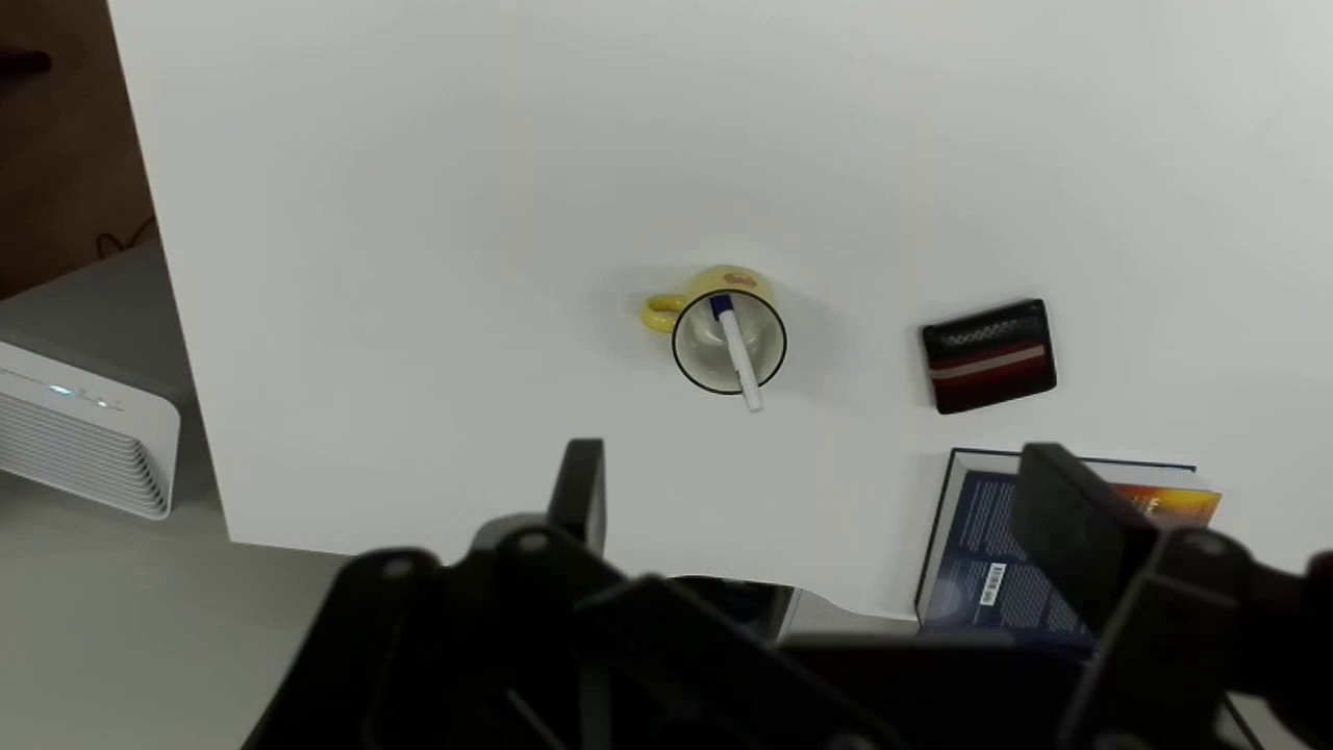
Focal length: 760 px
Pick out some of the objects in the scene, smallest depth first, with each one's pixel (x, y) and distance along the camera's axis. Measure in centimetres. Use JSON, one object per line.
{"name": "black striped wallet", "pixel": [992, 356], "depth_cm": 69.6}
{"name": "yellow mug", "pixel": [700, 349], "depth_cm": 70.5}
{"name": "blue book", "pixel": [976, 575], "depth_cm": 78.4}
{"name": "white air purifier", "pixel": [97, 397], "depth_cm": 107.6}

